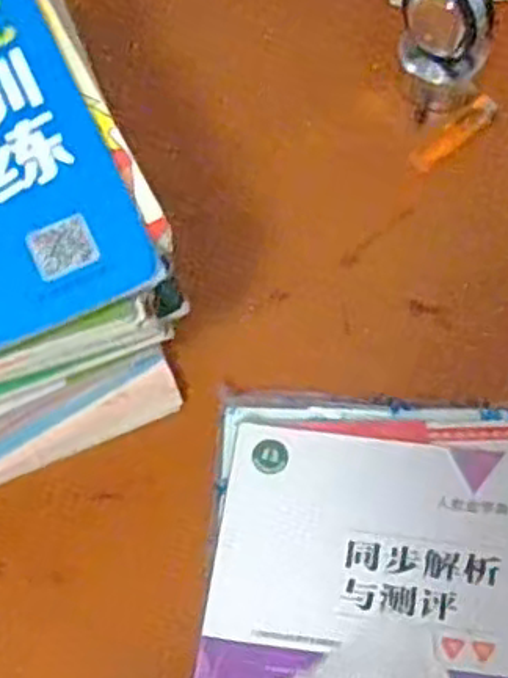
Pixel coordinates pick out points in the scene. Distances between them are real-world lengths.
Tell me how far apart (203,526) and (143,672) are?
0.353 ft

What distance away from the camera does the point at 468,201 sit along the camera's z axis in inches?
27.53

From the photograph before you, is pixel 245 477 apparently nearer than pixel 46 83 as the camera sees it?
No

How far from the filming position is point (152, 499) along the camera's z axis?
0.630 meters

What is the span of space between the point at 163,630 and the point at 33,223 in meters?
0.293

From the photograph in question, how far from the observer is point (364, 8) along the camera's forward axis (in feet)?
2.596

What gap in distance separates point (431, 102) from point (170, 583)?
442 millimetres

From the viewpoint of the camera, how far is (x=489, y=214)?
694 mm

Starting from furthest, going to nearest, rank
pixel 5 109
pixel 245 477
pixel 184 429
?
pixel 184 429 > pixel 245 477 > pixel 5 109

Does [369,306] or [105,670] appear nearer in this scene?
[105,670]

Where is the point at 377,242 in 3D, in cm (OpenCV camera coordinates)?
(9.6, -7.3, 68.7)

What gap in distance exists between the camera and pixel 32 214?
454mm

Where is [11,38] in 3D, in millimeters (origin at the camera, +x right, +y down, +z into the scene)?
(-128, -157, 503)

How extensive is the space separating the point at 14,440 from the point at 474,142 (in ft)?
1.403

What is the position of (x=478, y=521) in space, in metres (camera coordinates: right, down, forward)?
(0.147, 0.119, 0.553)

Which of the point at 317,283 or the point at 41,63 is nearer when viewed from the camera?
the point at 41,63

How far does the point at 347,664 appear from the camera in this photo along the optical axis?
20.51 inches

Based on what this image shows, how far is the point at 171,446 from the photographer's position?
0.641 m

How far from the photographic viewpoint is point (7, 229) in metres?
0.451

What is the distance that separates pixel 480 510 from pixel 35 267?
1.031 feet

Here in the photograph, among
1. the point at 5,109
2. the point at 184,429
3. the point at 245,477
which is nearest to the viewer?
the point at 5,109

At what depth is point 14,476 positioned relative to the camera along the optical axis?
636 millimetres

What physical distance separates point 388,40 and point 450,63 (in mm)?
75
